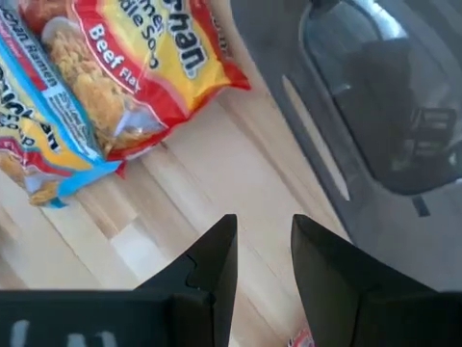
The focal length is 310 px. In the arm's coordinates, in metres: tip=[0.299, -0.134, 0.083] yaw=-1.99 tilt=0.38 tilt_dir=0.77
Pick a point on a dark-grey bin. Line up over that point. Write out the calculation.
Dark-grey bin: at (405, 106)
Spot straight below the gripper: (304, 174)
Error right in the picture ≈ 0.052 m
Error up in the picture ≈ 0.042 m
Picture right, in the arm's axes = (cos(yaw), sin(yaw)) = (cos(-1.99), sin(-1.99)) = (-0.407, -0.913)
Picture up, in the arm's axes = (-sin(yaw), cos(yaw)) = (0.913, -0.407)
Move = error right · picture right + error up · picture up = 0.052 · (-0.407, -0.913) + 0.042 · (0.913, -0.407) = (0.017, -0.065) m
New position = tip + move = (0.299, -0.134) + (0.017, -0.065) = (0.316, -0.199) m
Distance to move = √(0.017² + (-0.065)²) = 0.067 m
Lined up before moving (within 0.02 m)? 0.067 ≥ 0.02, so no
